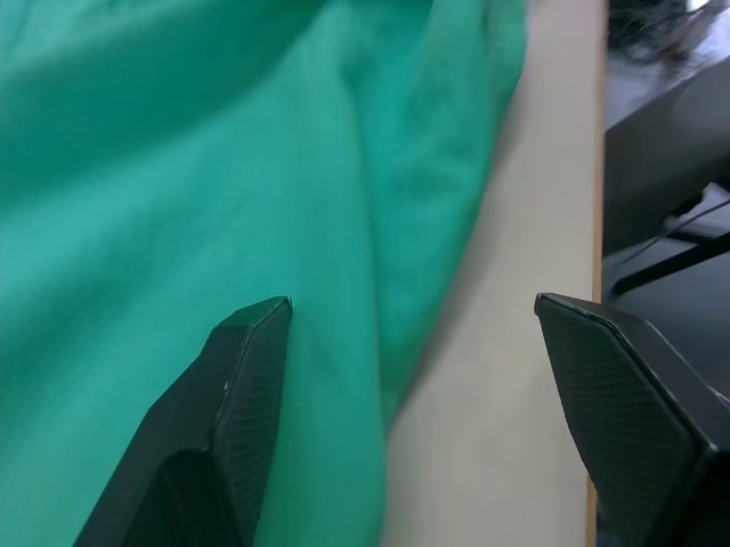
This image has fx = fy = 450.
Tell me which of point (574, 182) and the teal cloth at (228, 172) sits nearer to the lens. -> teal cloth at (228, 172)
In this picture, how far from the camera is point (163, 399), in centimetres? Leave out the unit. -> 6.4
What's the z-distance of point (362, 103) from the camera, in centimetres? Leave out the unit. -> 13.0
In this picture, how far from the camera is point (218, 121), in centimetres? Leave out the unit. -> 12.9
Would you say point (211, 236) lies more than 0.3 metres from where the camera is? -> nope
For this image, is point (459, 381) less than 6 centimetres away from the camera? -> nope
